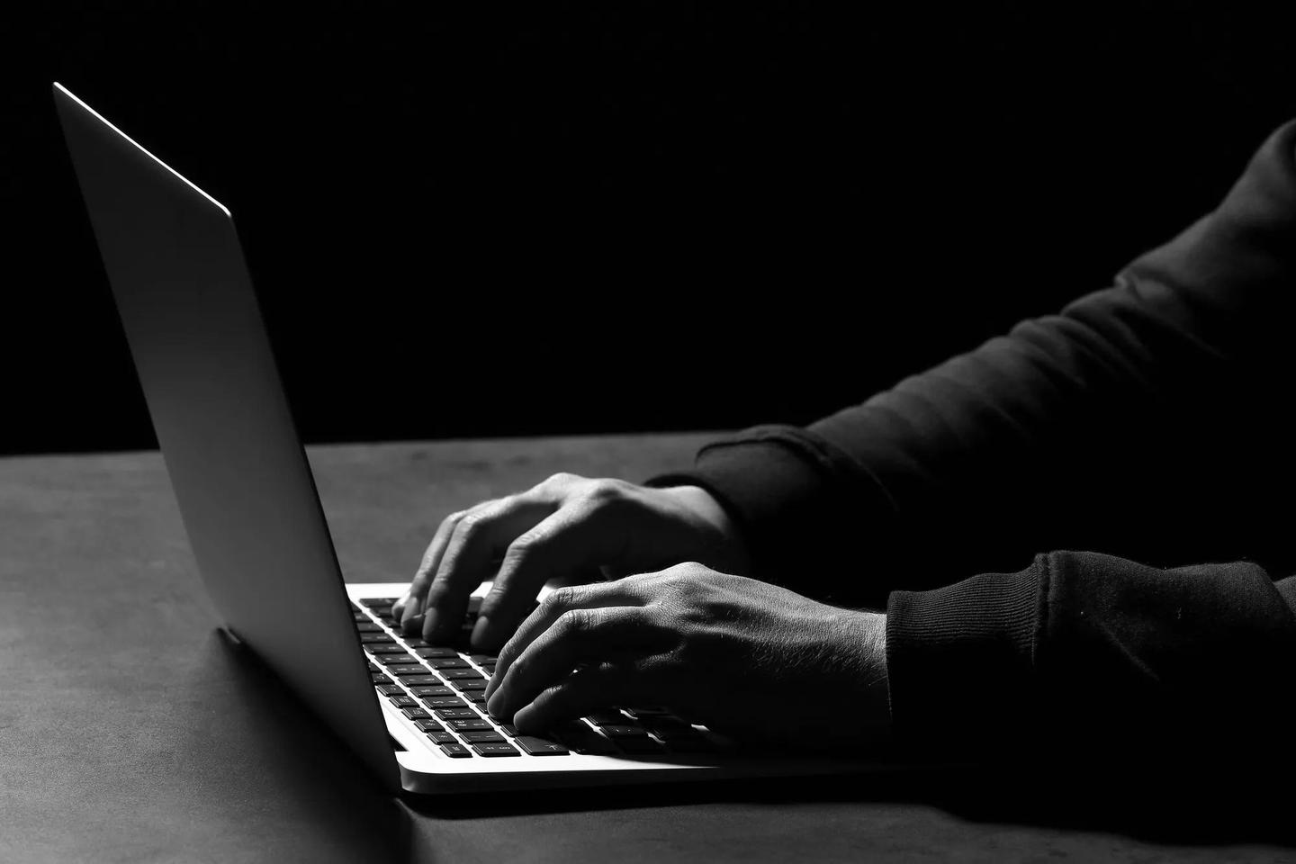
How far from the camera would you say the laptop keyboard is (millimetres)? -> 954 millimetres
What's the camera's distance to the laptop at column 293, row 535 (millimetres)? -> 879 millimetres
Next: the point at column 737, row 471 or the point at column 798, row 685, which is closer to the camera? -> The point at column 798, row 685
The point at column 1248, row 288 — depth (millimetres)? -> 1305 millimetres
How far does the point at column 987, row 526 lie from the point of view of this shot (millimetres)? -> 1240 millimetres
